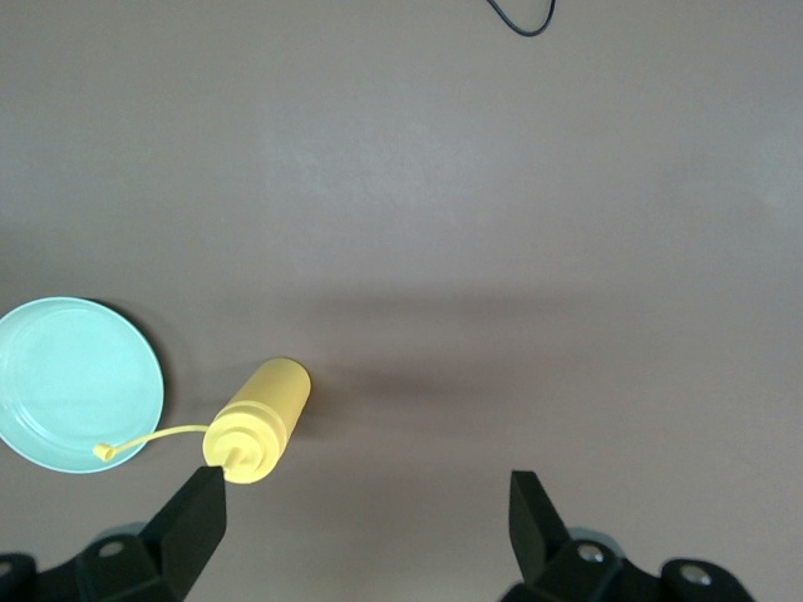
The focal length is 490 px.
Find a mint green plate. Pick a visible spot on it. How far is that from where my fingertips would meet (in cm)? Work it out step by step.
Where the fingertips would meet: at (372, 480), depth ≈ 16.4 cm
Mint green plate: at (82, 385), depth ≈ 53.9 cm
Ahead = object depth - fingertip depth = 53.9 - 16.4 = 37.5 cm
Right of the fingertips ≈ -35.1 cm
Down from the fingertips ≈ 3.3 cm
Straight-line distance = √(ahead² + right² + down²) = √(37.5² + (-35.1)² + 3.3²) = 51.5 cm
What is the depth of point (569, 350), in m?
0.54
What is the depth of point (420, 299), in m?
0.53
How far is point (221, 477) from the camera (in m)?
0.15
